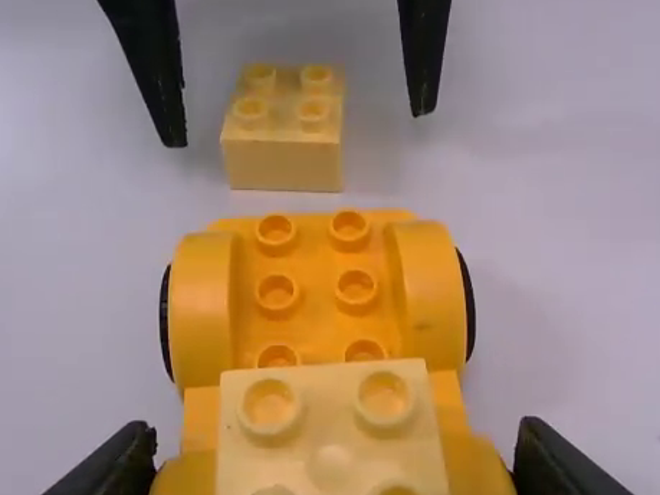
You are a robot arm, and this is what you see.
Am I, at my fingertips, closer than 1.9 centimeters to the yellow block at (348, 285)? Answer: no
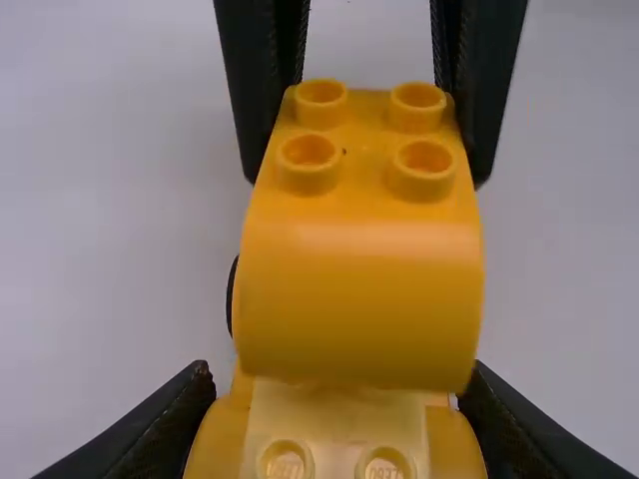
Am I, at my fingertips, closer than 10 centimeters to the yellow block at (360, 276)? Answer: yes
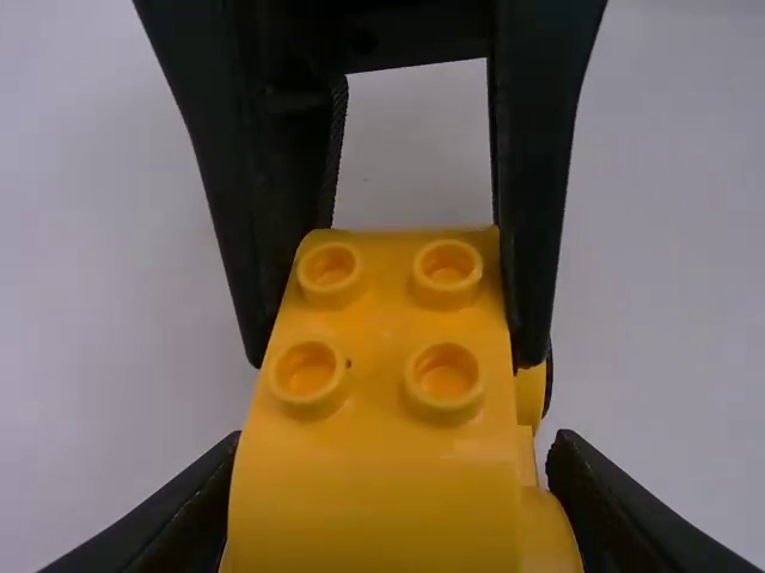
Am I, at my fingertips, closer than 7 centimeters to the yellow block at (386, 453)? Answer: yes
